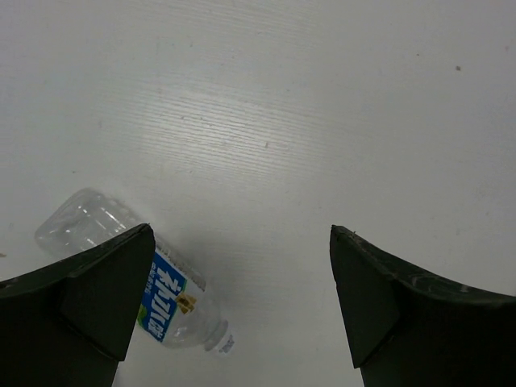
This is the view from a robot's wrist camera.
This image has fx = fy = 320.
Tell me: right or left, which direction moves the gripper toward the bottle?
1. left
2. right
1.
To sit in the horizontal centre of the image, should the blue label move right or left?
1. right
2. left
1.
Does the gripper overshoot the blue label with its fingertips when it advances 60 mm in its pointing direction?
1. Yes
2. No
1.
